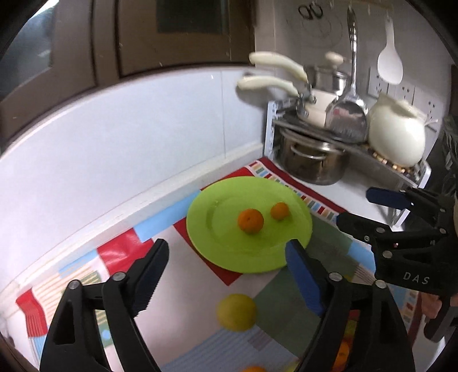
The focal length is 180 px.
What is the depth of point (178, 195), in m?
0.34
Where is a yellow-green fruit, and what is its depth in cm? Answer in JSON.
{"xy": [236, 313], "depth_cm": 15.9}
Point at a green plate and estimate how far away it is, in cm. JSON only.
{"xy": [215, 233], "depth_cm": 29.2}
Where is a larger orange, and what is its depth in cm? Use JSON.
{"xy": [250, 220], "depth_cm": 27.5}
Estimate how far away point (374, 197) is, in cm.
14.9
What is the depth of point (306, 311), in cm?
18.4
